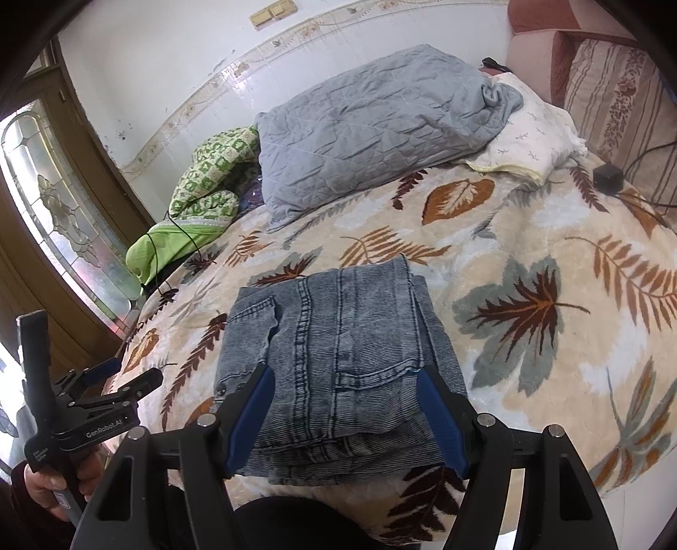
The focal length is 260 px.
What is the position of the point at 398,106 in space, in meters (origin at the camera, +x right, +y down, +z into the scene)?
(0.113, -0.397, 0.422)

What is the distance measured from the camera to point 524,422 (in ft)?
0.470

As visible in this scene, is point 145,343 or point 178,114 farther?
point 178,114

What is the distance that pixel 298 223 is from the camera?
0.577 metres

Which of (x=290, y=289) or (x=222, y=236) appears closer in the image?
(x=290, y=289)

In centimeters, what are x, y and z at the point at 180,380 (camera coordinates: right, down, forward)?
(-25.8, 13.0, 34.0)

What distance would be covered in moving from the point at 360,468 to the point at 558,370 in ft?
0.576

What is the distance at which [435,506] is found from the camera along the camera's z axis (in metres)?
0.138

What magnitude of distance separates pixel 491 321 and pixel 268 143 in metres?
0.678

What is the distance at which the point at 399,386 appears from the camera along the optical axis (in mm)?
164

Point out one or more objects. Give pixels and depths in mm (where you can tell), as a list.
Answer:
- glass door (64, 220)
- black charger (607, 177)
- white pillow (529, 139): 306 mm

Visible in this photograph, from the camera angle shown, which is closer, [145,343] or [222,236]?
[145,343]

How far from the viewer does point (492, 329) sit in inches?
8.07

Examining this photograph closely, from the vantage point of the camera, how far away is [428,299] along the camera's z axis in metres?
0.238

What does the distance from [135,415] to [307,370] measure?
149 millimetres

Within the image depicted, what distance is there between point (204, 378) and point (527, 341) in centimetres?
39.3

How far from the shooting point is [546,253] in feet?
0.760

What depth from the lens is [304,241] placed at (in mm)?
491
